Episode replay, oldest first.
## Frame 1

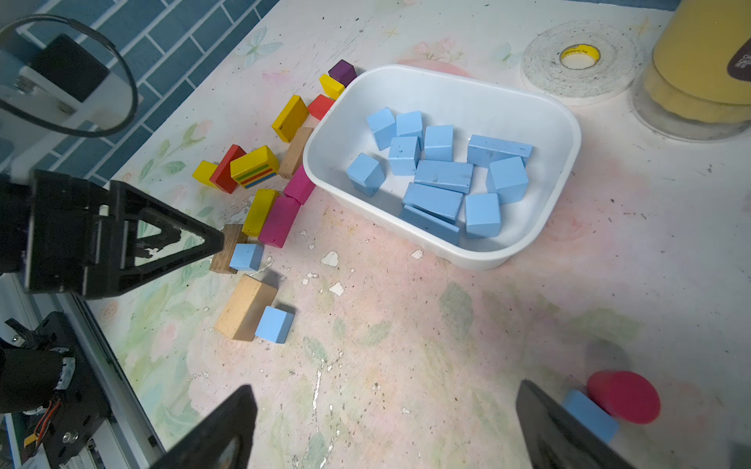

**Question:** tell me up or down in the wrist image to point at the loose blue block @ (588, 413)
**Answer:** down

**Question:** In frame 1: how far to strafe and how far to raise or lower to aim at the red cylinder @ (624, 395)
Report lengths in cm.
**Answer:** 16.4 right; 7.7 down

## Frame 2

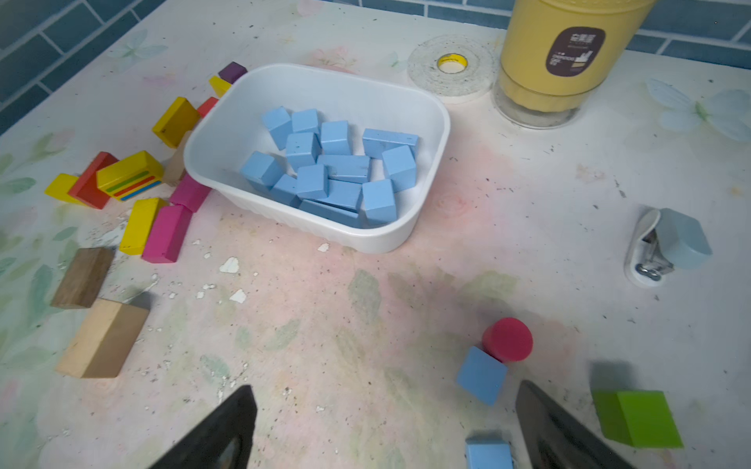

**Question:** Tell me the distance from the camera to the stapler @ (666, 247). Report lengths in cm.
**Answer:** 20.9

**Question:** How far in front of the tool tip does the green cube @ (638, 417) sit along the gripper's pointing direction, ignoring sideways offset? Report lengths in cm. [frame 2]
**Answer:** 4.7

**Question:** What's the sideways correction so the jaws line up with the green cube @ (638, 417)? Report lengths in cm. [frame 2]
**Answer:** 17.2 right

